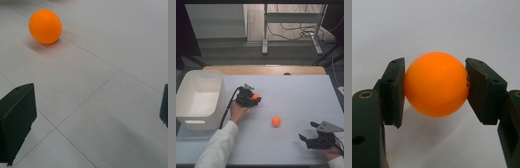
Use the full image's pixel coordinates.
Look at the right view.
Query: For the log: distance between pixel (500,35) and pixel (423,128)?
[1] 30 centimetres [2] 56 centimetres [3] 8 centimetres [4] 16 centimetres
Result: 4
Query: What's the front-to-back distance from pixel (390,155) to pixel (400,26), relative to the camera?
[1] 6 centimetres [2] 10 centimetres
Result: 1
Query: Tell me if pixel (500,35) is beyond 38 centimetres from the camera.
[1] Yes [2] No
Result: 2
